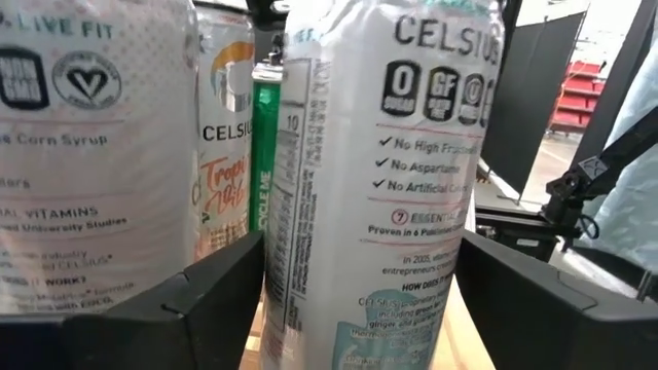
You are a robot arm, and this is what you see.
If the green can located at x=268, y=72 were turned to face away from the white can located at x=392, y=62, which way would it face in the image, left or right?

Left.

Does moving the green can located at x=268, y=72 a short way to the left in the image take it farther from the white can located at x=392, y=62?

Yes.

